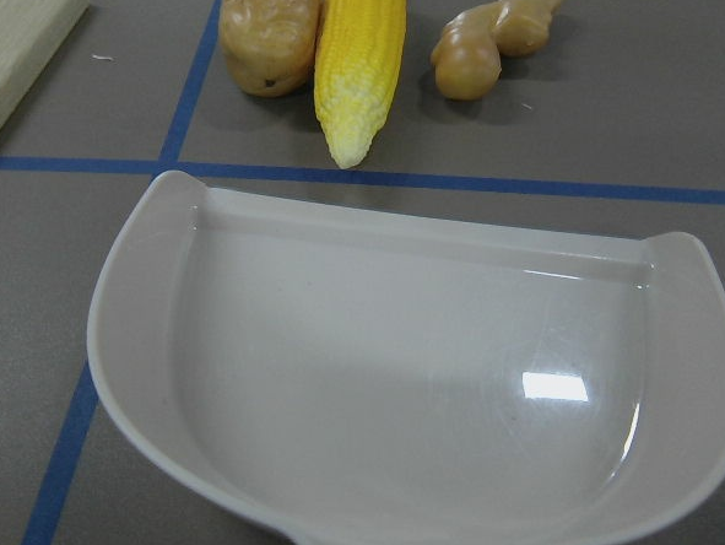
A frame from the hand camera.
### Give me the range from the camera to point (14, 188).
1: 568 mm 2: 287 mm
2

### Nearer to camera: point (37, 224), or point (580, 521)?
1: point (37, 224) 2: point (580, 521)
2

### Point (661, 275): more than 170 mm from the lens or not?
1: No 2: Yes
2

### Along the optical axis, what's the offset from point (460, 501) to point (578, 271)?
1: 61 mm 2: 28 mm
1

### How far into the scene is point (113, 43), counting from the camera?
1: 176 mm 2: 362 mm 3: 41 mm 4: 85 mm
2

### how far is it point (578, 271) to point (14, 188)
1: 277 mm 2: 424 mm 3: 648 mm
1

